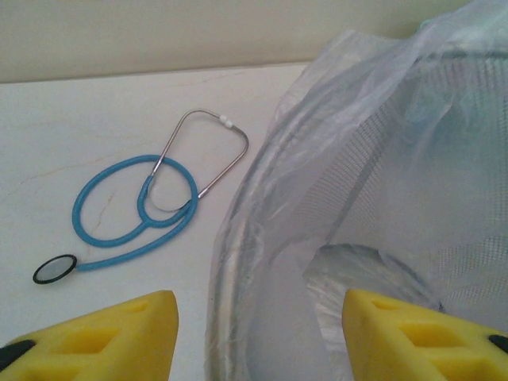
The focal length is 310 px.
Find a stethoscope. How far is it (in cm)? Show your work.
Location: (59, 266)
Edges: (32, 276), (242, 132)
Apparent size = √((242 − 32)² + (276 − 132)²) = 255 px
Physical size ≈ 32.0 cm
Depth = focal length × physical size ÷ apparent size = 310 × 32.0 ÷ 255 = 38.9 cm
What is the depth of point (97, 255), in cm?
37.8
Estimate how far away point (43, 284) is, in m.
0.360
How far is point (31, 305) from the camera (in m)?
0.350
